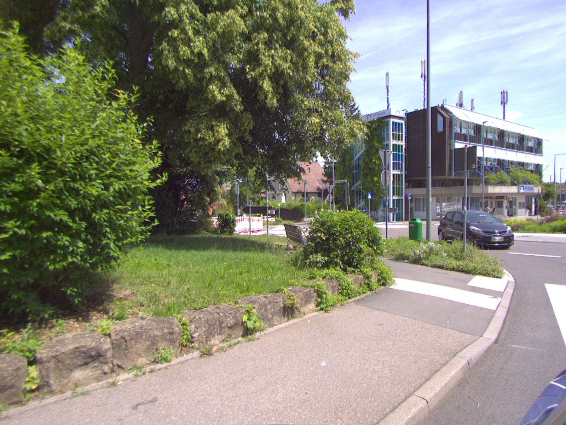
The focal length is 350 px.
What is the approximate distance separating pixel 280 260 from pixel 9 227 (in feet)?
15.6

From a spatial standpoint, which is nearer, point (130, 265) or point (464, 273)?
point (130, 265)

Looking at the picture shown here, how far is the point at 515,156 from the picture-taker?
167 ft

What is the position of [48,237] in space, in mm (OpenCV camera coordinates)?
(-2034, 208, 3023)

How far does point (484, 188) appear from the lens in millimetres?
38180

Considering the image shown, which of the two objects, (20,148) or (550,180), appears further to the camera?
(550,180)

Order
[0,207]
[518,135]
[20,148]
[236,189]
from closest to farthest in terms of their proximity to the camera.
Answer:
[0,207] → [20,148] → [236,189] → [518,135]

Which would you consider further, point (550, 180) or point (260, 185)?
point (550, 180)

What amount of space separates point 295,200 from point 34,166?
56.1 metres

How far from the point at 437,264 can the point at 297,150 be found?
4487mm

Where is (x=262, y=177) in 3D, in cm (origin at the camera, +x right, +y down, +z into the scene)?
(-55, -87, 925)

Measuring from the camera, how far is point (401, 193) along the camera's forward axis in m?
44.5

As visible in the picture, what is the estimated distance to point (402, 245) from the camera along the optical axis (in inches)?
444

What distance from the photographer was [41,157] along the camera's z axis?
3.00 meters

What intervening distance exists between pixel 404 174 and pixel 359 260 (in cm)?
3945

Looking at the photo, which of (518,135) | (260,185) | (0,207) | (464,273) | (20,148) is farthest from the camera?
(518,135)

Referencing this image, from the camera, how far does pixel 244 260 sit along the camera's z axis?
6378mm

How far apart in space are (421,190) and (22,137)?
4493 cm

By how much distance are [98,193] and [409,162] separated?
4675 cm

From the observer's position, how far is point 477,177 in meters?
48.4

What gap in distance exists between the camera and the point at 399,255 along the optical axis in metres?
10.3

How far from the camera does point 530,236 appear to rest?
17822 millimetres

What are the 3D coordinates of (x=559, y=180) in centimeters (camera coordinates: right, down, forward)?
(4896, -544, 6271)
